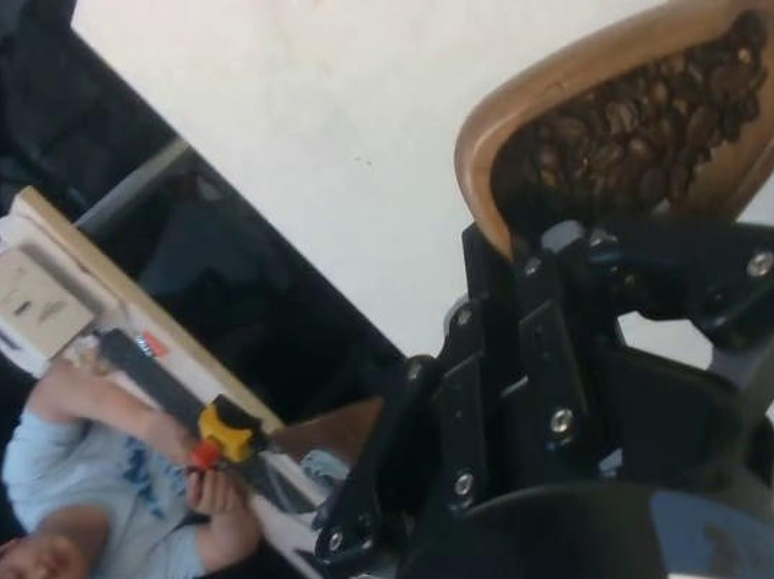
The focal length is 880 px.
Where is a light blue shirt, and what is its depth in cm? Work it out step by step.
Location: (61, 466)
Edge pixels: (5, 458), (196, 549)
Apparent span = √((196 − 5)² + (549 − 458)²) = 212 px
Real span ≈ 42.4 cm
Depth = focal length × real span / apparent span = 880 × 42.4 / 212 = 176.0 cm
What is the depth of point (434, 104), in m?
0.508
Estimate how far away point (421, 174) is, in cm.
56.3
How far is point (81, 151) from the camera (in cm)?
161.0
